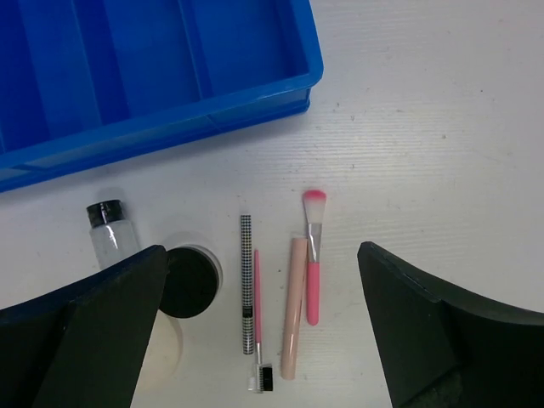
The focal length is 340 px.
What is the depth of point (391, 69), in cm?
30.9
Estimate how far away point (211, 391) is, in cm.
31.7
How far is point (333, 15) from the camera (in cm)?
31.0
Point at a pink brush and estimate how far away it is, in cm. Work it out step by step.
Position in the image: (314, 199)
Opposite edges: (314, 189), (314, 325)
Size in pixels = 325 − 189 = 136 px
Real size ≈ 12.4 cm
Depth = focal length × real size ÷ size in pixels = 340 × 12.4 ÷ 136 = 31.0 cm
